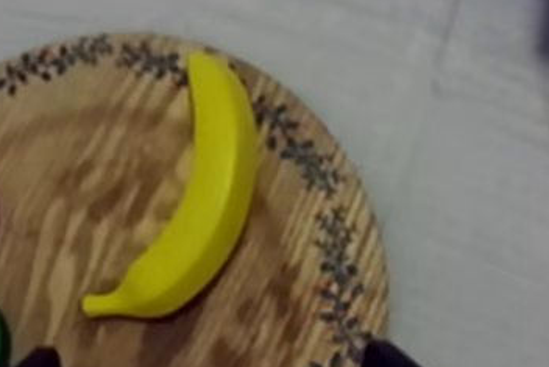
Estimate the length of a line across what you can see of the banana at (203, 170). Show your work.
True span ~ 14.0 cm
Edge pixels: (140, 317), (241, 83)
Apparent span = sqrt((241 - 140)**2 + (317 - 83)**2) = 255 px
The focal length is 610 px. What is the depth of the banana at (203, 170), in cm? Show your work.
Depth = focal length * true span / apparent span = 610 * 14.0 / 255 = 33.5 cm
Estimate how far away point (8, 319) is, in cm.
34.3
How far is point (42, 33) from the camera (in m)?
0.395
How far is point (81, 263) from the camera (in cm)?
34.7
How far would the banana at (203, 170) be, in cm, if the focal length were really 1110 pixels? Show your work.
Depth = focal length * true span / apparent span = 1110 * 14.0 / 255 = 60.9 cm
